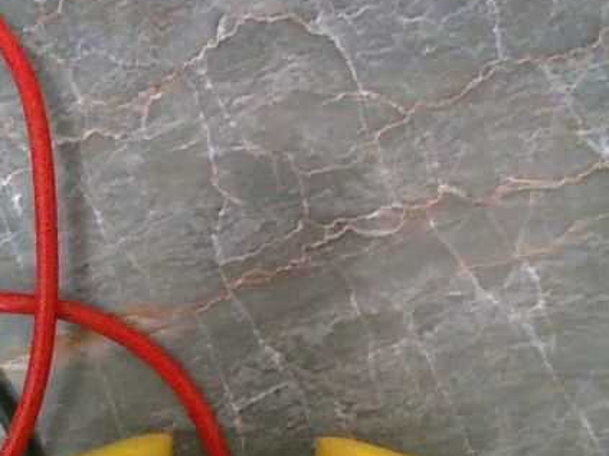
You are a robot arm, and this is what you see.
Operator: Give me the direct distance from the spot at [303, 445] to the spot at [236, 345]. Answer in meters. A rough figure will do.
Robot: 0.02 metres.
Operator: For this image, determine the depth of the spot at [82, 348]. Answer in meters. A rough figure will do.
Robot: 0.09 metres.
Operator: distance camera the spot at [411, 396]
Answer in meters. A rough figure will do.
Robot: 0.09 metres.
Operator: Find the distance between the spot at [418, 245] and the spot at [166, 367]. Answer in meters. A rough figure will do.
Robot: 0.04 metres.
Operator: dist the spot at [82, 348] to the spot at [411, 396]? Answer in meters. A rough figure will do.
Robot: 0.05 metres.
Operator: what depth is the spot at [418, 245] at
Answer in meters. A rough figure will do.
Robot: 0.09 metres.
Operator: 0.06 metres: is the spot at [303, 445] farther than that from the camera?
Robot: Yep.
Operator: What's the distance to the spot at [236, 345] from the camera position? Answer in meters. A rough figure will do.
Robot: 0.09 metres.
